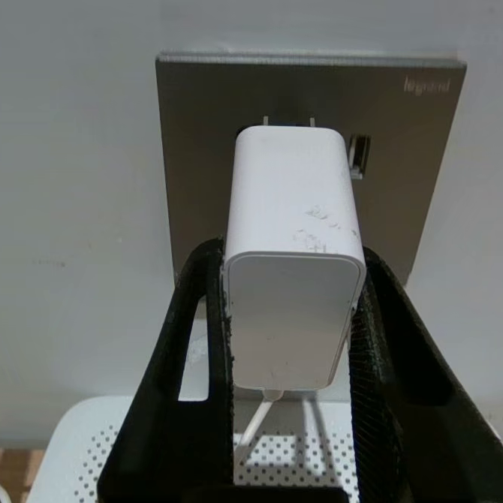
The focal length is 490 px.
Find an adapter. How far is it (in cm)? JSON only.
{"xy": [294, 271], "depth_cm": 10.4}
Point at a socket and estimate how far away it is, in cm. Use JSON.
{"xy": [211, 151], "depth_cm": 14.6}
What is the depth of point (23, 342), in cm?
21.1
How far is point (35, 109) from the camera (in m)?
0.150
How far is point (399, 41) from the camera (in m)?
0.135
